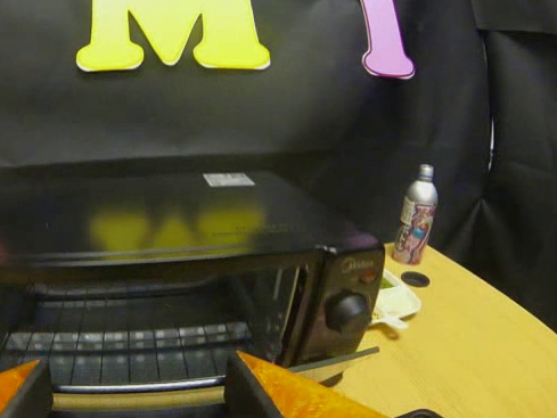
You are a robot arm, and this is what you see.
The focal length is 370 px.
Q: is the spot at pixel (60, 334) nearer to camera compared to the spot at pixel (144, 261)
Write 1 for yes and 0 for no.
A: 0
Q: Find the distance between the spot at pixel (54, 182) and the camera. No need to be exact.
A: approx. 46 cm
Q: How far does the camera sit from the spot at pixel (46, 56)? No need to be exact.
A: approx. 42 cm
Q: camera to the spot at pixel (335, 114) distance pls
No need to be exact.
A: approx. 67 cm
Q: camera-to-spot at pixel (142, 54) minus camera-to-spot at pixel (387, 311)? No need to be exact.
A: approx. 7 cm
